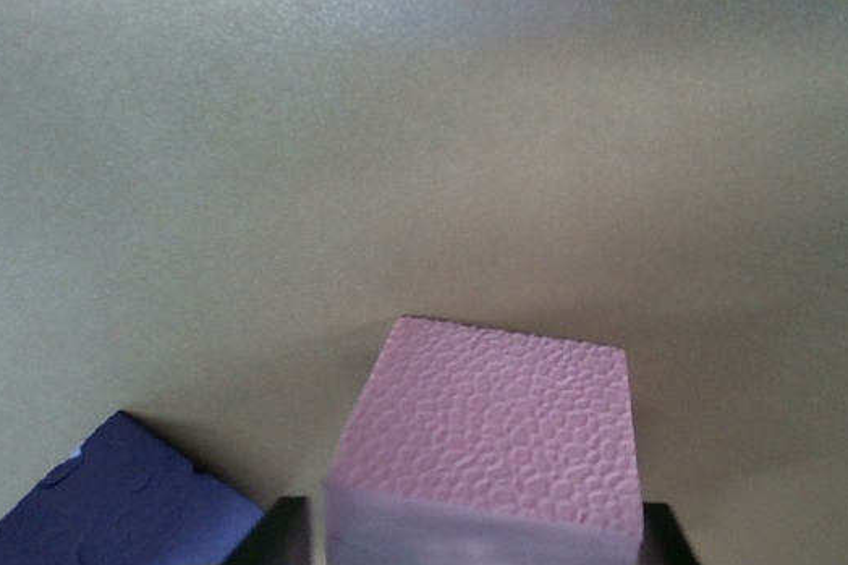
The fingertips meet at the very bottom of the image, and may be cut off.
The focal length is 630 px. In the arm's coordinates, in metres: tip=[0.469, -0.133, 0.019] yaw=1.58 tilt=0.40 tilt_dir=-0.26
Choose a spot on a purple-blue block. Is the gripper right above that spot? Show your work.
Purple-blue block: at (122, 515)
Spot straight below the gripper: (473, 540)
Error right in the image ≈ -0.103 m
Error up in the image ≈ -0.003 m
Image right, in the arm's axes = (cos(yaw), sin(yaw)) = (cos(1.58), sin(1.58)) = (-0.009, 1.000)
Image up, in the arm's axes = (-sin(yaw), cos(yaw)) = (-1.000, -0.009)
Move = error right * image right + error up * image up = -0.103 * (-0.009, 1.000) + (-0.003) * (-1.000, -0.009) = (0.004, -0.103) m
Goal = tip + move = (0.469, -0.133) + (0.004, -0.103) = (0.473, -0.236) m
Distance to move = sqrt(0.004^2 + (-0.103)^2) = 0.103 m
Lined up (within 0.02 m)? 0.103 >= 0.02, so no
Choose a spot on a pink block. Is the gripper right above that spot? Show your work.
Pink block: at (484, 522)
Spot straight below the gripper: (473, 540)
Error right in the image ≈ 0.009 m
Error up in the image ≈ 0.042 m
Image right, in the arm's axes = (cos(yaw), sin(yaw)) = (cos(1.58), sin(1.58)) = (-0.009, 1.000)
Image up, in the arm's axes = (-sin(yaw), cos(yaw)) = (-1.000, -0.009)
Move = error right * image right + error up * image up = 0.009 * (-0.009, 1.000) + 0.042 * (-1.000, -0.009) = (-0.042, 0.009) m
Goal = tip + move = (0.469, -0.133) + (-0.042, 0.009) = (0.427, -0.124) m
Distance to move = sqrt((-0.042)^2 + 0.009^2) = 0.043 m
Lined up (within 0.02 m)? 0.043 >= 0.02, so no
